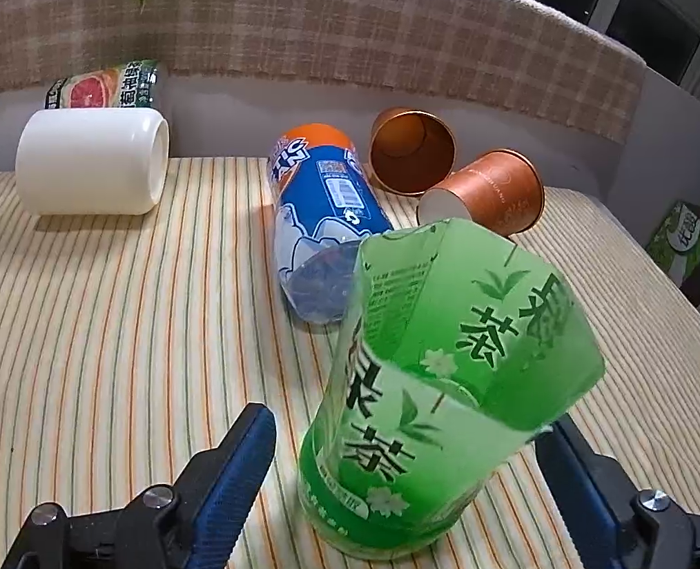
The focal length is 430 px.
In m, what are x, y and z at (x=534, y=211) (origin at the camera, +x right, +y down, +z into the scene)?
(0.141, -0.058, 0.303)

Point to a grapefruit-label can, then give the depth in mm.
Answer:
(102,86), 255 mm

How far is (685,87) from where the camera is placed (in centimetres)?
133.1

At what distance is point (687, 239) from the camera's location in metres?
0.605

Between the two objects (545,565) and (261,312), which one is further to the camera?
(261,312)

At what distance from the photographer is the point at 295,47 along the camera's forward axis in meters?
0.327

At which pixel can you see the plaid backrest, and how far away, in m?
(261,25), 0.304 m

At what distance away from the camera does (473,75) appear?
38.4 cm

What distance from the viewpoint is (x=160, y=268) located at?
235mm

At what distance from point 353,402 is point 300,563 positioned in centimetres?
9.8

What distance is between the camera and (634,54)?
39.6 cm

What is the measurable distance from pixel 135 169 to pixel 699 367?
1.510ft

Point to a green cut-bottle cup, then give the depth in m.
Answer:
[435, 404], 0.074 m

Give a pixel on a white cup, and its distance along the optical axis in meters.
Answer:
[89,161], 0.215 meters

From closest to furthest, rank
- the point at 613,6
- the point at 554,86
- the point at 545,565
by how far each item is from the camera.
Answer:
the point at 545,565 → the point at 554,86 → the point at 613,6

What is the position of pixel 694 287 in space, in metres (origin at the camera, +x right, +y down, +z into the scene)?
(0.653, -0.001, 0.616)

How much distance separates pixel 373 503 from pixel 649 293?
371 mm

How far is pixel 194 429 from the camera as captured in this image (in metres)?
0.171

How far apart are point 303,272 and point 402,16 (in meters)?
0.273

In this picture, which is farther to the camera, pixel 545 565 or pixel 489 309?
pixel 545 565

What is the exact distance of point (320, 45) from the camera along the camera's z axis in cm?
33.1
